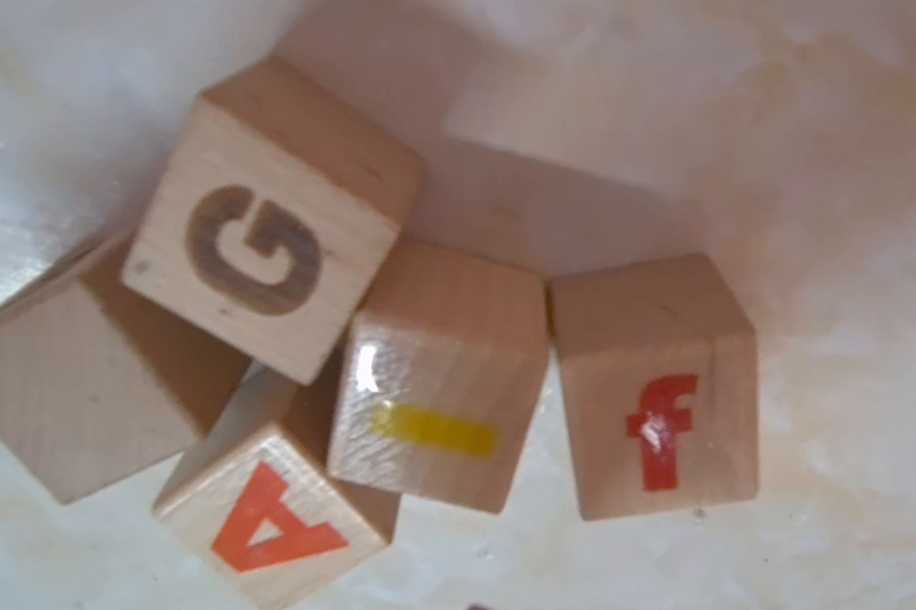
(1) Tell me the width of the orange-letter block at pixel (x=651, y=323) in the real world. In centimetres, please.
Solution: 2.9
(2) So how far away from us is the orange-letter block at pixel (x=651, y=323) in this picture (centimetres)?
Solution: 11.0
